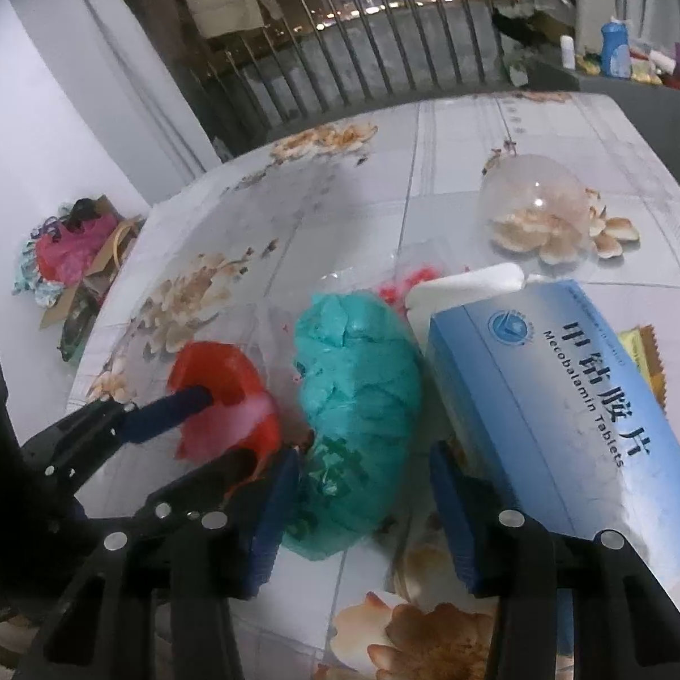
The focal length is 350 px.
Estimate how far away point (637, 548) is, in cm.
7.1
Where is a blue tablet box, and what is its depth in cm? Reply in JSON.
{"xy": [555, 404], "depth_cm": 10.1}
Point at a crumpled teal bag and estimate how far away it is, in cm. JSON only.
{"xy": [357, 381], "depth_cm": 12.6}
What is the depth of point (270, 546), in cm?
7.9
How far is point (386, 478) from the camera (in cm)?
11.8
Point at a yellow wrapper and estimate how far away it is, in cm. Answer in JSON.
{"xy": [640, 347], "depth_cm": 13.8}
